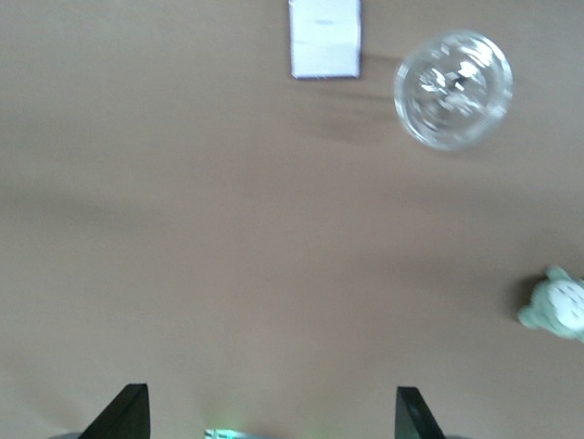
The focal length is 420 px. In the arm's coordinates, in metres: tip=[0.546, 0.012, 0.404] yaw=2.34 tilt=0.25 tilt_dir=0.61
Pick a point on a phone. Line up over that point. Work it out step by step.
Phone: at (325, 35)
Spot straight below the gripper: (305, 178)
Offset right in the picture ≈ 0.024 m
Offset up in the picture ≈ 0.166 m
Picture right, in the arm's axes = (cos(yaw), sin(yaw)) = (cos(2.34), sin(2.34)) = (-0.696, 0.718)
Picture up, in the arm's axes = (-sin(yaw), cos(yaw)) = (-0.718, -0.696)
Move = offset right * picture right + offset up * picture up = 0.024 * (-0.696, 0.718) + 0.166 * (-0.718, -0.696) = (-0.136, -0.098) m
New position = tip + move = (0.546, 0.012) + (-0.136, -0.098) = (0.410, -0.086) m
Distance to move = sqrt((-0.136)^2 + (-0.098)^2) = 0.168 m
Lined up before moving (within 0.02 m)? 0.168 >= 0.02, so no
